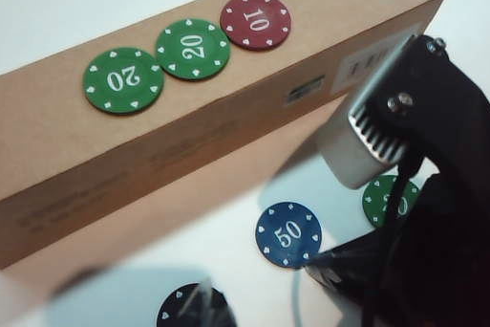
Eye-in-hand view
Give the horizontal offset in the image from the fingertips to the brown box @ x=34, y=163. [cm]
8.8 left
Measure the sideways offset of the green chip @ x=123, y=78 from the jaws. [cm]
5.4 left
How far in front of the end effector tip, along its axis, is the brown box @ x=34, y=163 (cm)?
9.9
Relative to where the hand is now, is the blue chip @ x=289, y=233 left or right?
right
How far to go forward till I'm level with the green chip @ x=123, y=78 (cm)?
13.6
